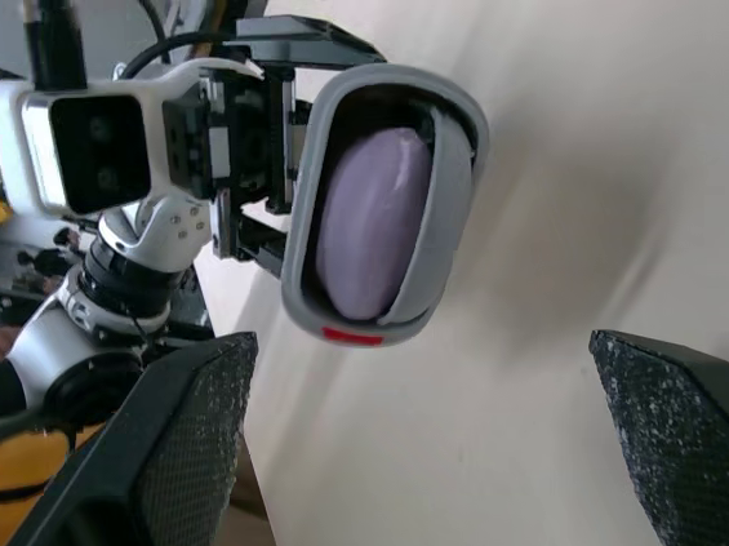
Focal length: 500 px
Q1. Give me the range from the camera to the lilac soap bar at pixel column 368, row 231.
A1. About 0.118 metres from the camera.

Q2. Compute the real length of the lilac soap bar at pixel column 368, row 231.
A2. My estimate is 0.047 metres.

